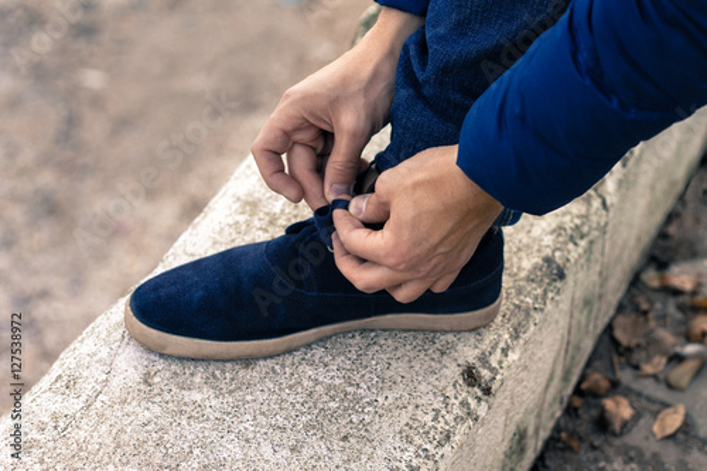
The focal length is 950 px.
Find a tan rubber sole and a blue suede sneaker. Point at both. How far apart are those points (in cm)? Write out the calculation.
Tan rubber sole: at (301, 337), depth ≈ 73.0 cm
Blue suede sneaker: at (296, 299), depth ≈ 71.9 cm
Offset in the image plane ≈ 3.0 cm
Depth offset = 73.0 − 71.9 = 1.1 cm
Straight-line distance = √(offset in the image plane² + depth offset²) = √(3.0² + 1.1²) = 3.2 cm
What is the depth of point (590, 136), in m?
0.524
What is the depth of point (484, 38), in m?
0.610
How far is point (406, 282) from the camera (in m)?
0.650
